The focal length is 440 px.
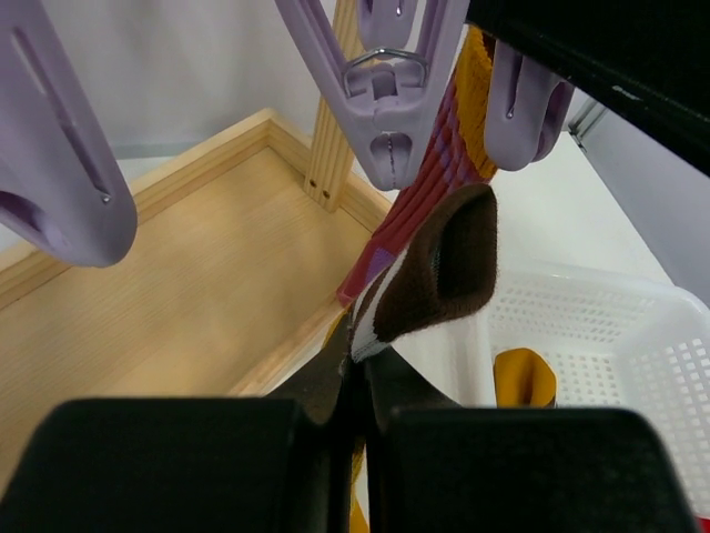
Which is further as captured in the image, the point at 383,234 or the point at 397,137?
the point at 383,234

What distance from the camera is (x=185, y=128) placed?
530mm

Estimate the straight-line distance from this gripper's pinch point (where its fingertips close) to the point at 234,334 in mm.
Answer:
300

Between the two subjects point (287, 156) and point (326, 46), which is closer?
point (326, 46)

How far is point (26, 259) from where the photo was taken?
1.207ft

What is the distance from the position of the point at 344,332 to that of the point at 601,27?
91 millimetres

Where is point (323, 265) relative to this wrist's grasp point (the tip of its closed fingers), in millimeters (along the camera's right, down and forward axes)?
(-40, -21, 331)

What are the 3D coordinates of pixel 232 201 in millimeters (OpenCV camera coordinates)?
(-147, -76, 496)

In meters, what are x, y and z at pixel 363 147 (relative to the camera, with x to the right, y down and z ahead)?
(0.000, -0.027, 0.095)

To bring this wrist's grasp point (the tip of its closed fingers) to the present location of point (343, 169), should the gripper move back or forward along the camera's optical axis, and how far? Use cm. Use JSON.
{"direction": "forward", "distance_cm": 30.9}

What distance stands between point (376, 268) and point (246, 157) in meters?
0.286

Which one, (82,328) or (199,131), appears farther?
(199,131)

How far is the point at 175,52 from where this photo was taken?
17.67 inches

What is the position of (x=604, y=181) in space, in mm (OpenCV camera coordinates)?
(418, -150, 744)

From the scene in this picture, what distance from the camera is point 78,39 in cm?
40.8

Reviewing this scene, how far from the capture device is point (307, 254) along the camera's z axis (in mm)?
483

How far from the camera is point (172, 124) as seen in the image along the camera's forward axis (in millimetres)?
520

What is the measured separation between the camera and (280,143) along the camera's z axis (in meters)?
0.527

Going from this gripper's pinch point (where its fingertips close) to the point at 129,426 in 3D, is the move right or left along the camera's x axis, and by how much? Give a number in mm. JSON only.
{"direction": "left", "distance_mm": 16}

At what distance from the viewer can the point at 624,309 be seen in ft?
1.489

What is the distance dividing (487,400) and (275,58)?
42.0cm

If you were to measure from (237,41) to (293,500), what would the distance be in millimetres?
510

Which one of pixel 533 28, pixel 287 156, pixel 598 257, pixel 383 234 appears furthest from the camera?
pixel 598 257

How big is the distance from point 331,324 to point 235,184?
209 mm

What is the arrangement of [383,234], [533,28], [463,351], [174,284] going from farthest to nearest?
1. [463,351]
2. [174,284]
3. [383,234]
4. [533,28]

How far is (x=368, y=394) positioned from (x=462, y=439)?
0.052 metres

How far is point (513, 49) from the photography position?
0.289 ft
